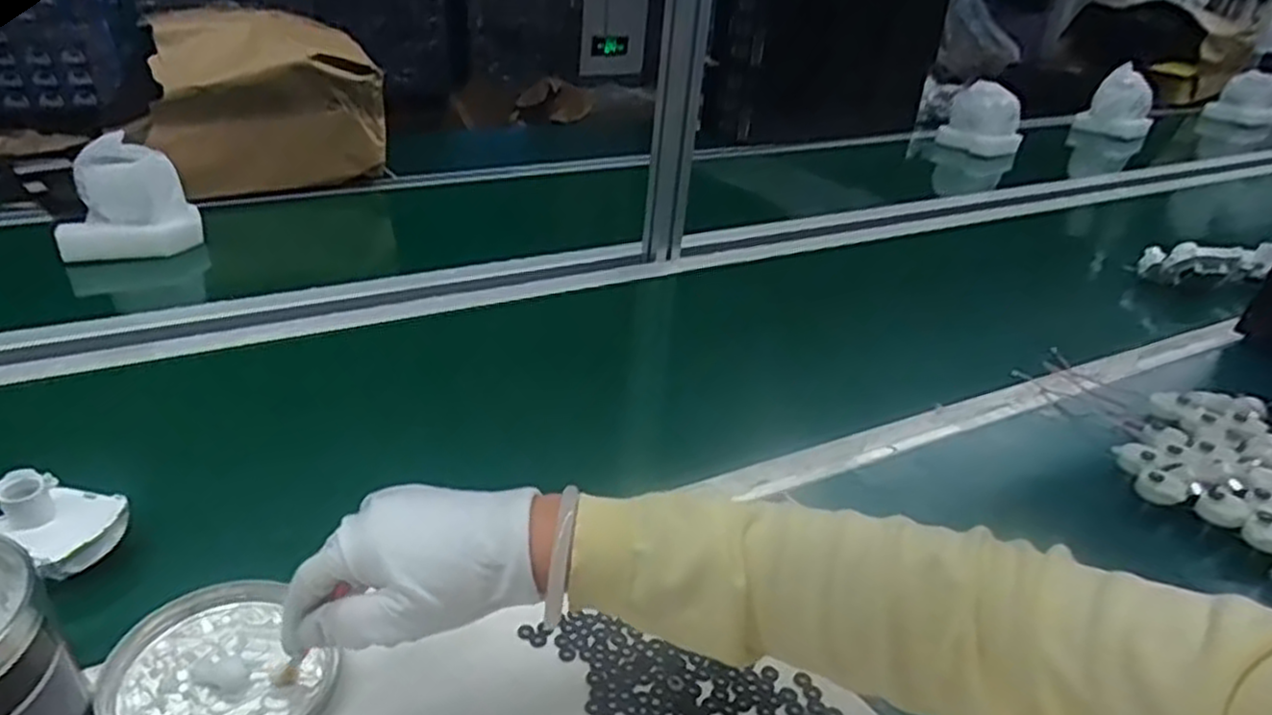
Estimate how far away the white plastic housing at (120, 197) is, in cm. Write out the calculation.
Opposite edges: (54, 228), (203, 228)
Real span ≈ 19.0 cm
Span in the image = 203 − 54 = 149 px
Focal length ≈ 760 px
Distance = focal length × real span ÷ span in the image = 760 × 19.0 ÷ 149 = 96.9 cm
